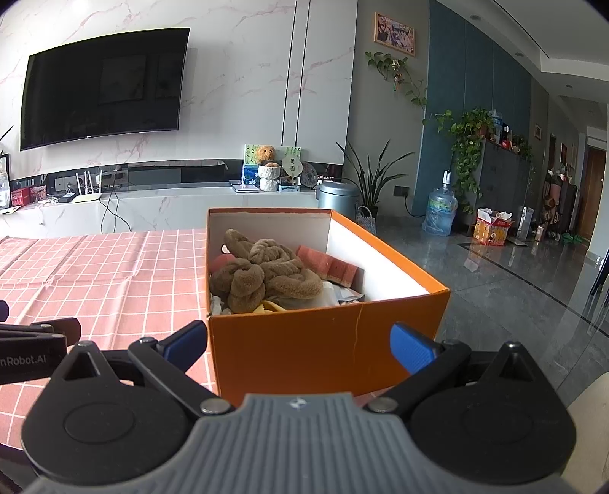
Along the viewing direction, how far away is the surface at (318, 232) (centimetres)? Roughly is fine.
Roughly 49 cm
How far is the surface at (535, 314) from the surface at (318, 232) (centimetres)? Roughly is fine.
Roughly 152 cm
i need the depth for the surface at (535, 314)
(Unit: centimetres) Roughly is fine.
Roughly 119 cm
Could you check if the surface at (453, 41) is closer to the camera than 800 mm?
No
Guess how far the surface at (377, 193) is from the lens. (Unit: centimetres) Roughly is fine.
Roughly 198 cm
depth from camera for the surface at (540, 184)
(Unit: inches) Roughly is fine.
Roughly 116 in
